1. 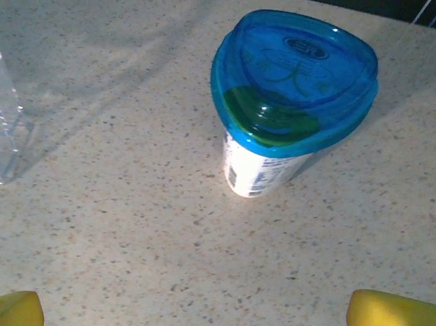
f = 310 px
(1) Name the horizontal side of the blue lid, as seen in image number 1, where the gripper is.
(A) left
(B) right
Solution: (A)
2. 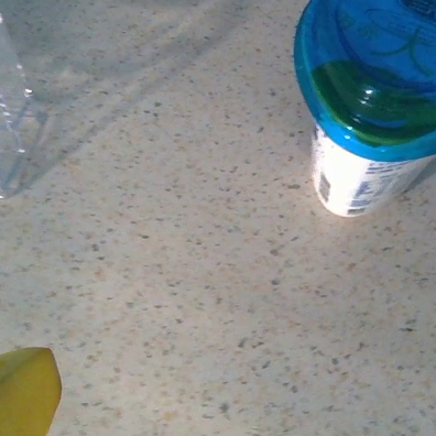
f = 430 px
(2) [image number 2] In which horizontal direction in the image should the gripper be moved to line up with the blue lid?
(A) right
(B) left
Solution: (A)
